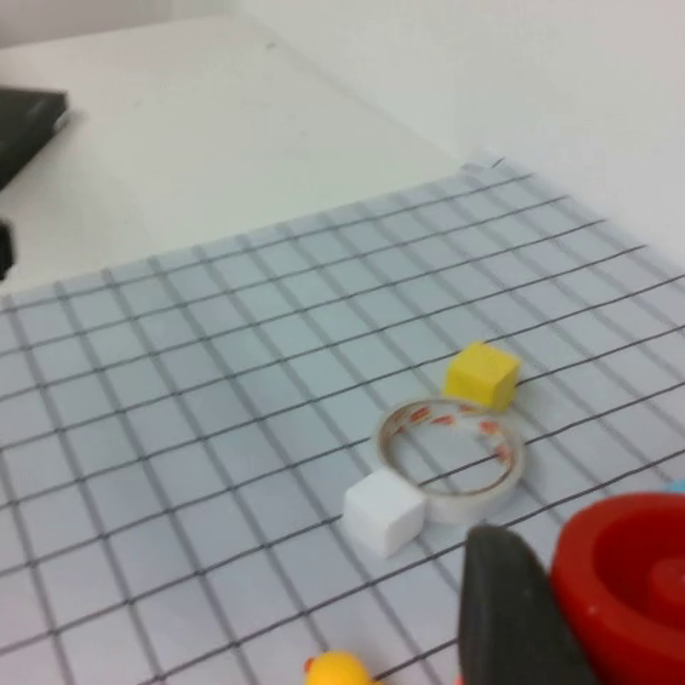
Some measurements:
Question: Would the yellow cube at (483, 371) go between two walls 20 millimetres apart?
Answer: No.

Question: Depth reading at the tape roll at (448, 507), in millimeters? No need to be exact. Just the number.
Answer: 485

